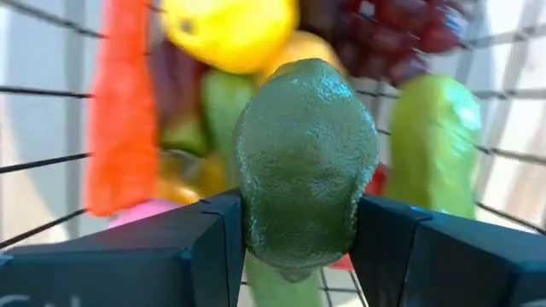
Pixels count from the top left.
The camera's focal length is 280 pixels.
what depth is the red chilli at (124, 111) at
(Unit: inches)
4.8
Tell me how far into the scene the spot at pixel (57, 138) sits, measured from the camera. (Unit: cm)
20.7
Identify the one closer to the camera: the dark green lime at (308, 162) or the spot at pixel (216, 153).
dark green lime at (308, 162)
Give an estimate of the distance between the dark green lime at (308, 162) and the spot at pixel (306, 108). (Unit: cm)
1.7
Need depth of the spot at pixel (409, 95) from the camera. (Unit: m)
0.149
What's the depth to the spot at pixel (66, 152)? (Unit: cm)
20.9
